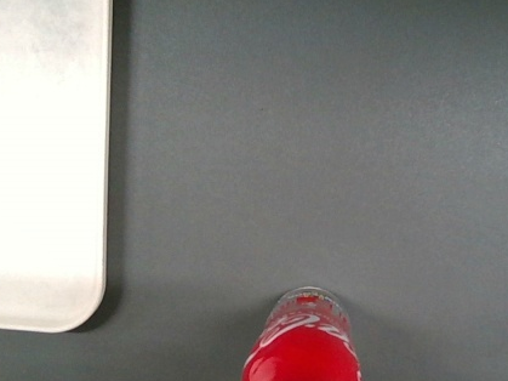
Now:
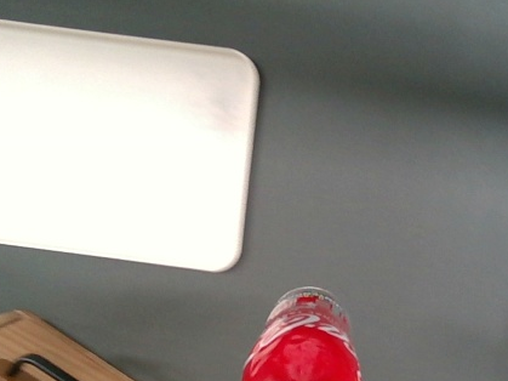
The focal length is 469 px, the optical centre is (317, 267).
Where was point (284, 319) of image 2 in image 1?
moved
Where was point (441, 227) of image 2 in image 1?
[500, 223]
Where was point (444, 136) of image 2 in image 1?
[498, 41]
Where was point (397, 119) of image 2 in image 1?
[402, 11]
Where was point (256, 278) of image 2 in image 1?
[145, 339]
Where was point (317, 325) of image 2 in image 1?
moved
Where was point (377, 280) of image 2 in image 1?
[380, 332]
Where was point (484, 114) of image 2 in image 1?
out of view
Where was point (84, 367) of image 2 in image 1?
out of view
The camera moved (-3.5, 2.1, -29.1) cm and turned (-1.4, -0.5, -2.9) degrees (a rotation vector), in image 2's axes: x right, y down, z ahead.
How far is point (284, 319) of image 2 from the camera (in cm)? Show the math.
Match in image 1: it moved, so can't triangulate
Depth ≈ 21.3 cm
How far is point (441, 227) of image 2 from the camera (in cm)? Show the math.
Match in image 1: (500, 223)
Lens distortion: small
With the camera's turn undone = (500, 223) rotated by (1.4, 0.5, 2.9) degrees = (507, 221)
Disparity in x = 507 − 441 = 66 px
Pixels from centre = 507 − 317 = 190 px
Depth = (focal length × move right − pixels from centre × move ahead) / disparity = (469 × (-3.5) − 190 × (-29.1)) / 66 = (-1641.5 − (-5529)) / 66 = 3887.5 / 66 = 58.9 cm
